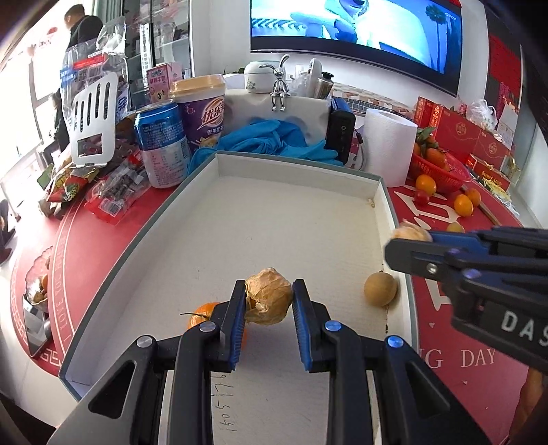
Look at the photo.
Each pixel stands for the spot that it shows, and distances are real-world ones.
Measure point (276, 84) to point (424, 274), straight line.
Approx. 27.7 cm.
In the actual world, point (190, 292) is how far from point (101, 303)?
Approx. 7.2 cm.
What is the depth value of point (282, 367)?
Approx. 11.2 cm.
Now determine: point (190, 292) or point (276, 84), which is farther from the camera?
Point (276, 84).
